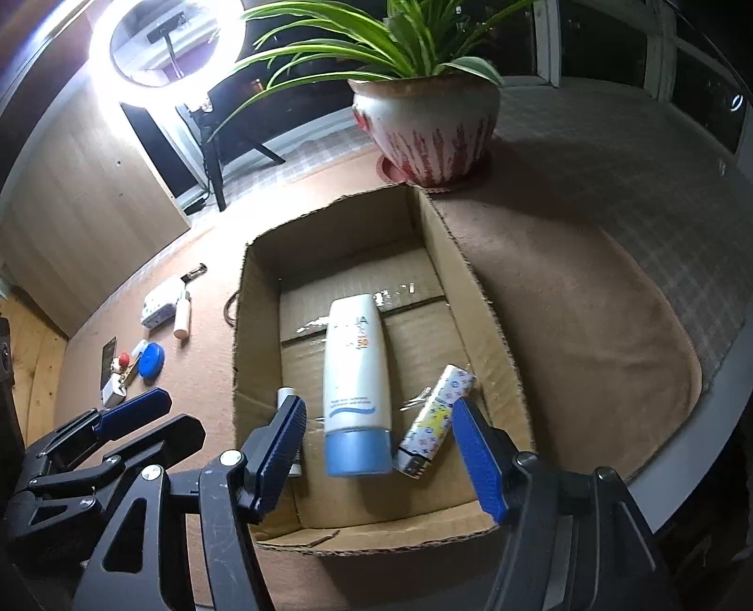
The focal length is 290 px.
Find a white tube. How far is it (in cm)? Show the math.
Location: (356, 371)
Edges: (322, 386), (390, 384)
Span in the image = sqrt((390 - 322)^2 + (386 - 384)^2) = 68 px
Physical span ≈ 4.7 cm
Distance = focal length * physical span / span in the image = 290 * 4.7 / 68 = 20.0 cm
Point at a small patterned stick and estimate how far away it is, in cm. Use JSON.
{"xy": [435, 420], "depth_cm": 18.4}
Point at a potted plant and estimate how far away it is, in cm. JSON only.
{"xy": [426, 126], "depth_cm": 22.3}
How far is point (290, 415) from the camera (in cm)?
10.2
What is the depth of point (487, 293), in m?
0.239
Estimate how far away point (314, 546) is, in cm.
12.8
